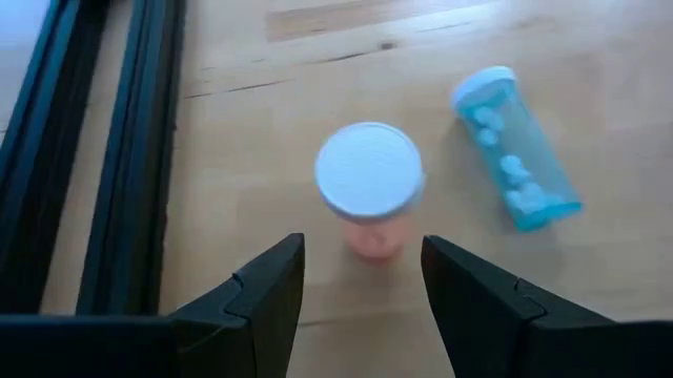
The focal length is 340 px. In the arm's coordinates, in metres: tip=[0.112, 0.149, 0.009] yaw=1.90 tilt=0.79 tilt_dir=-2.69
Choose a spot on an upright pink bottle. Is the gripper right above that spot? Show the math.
Upright pink bottle: pixel (369, 203)
Where the gripper would land: (370, 251)
Gap right in the image ~ 0.002 m
Gap up in the image ~ 0.006 m
Image right, in the arm's axes = (cos(yaw), sin(yaw)) = (cos(1.90), sin(1.90)) = (-0.323, 0.946)
Image up, in the arm's axes = (-sin(yaw), cos(yaw)) = (-0.946, -0.323)
Move = gap right * image right + gap up * image up = 0.002 * (-0.323, 0.946) + 0.006 * (-0.946, -0.323) = (-0.006, 0.000) m
New position = tip + move = (0.112, 0.149) + (-0.006, 0.000) = (0.106, 0.149) m
Length of the move = sqrt((-0.006)**2 + 0.000**2) = 0.006 m
Lined up (within 0.02 m)? 0.006 < 0.02, so yes
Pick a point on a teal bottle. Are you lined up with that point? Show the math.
Teal bottle: pixel (514, 175)
Where the gripper would land: (370, 251)
Gap right in the image ~ 0.059 m
Gap up in the image ~ 0.035 m
Image right, in the arm's axes = (cos(yaw), sin(yaw)) = (cos(1.90), sin(1.90)) = (-0.323, 0.946)
Image up, in the arm's axes = (-sin(yaw), cos(yaw)) = (-0.946, -0.323)
Move = gap right * image right + gap up * image up = 0.059 * (-0.323, 0.946) + 0.035 * (-0.946, -0.323) = (-0.052, 0.045) m
New position = tip + move = (0.112, 0.149) + (-0.052, 0.045) = (0.060, 0.194) m
Length of the move = sqrt((-0.052)**2 + 0.045**2) = 0.069 m
Lined up (within 0.02 m)? 0.069 >= 0.02, so no
